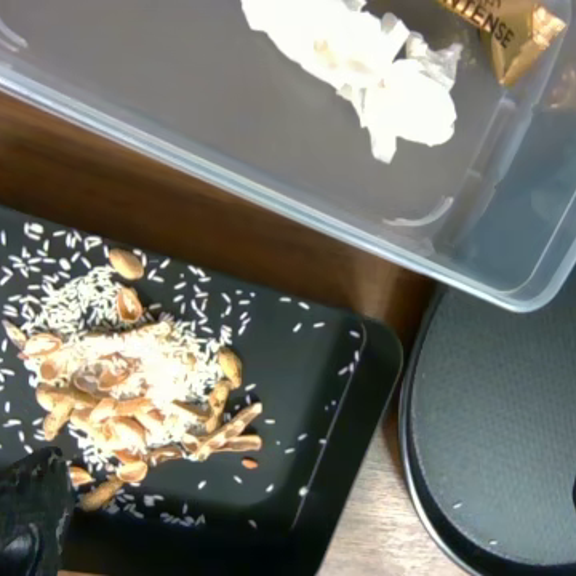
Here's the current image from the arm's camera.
Tell me the end-effector-frame translation to the brown-and-gold wrapper near (520, 26). Tell me briefly.
0.105 m to the right, 0.077 m up and 0.244 m forward from the fingertips.
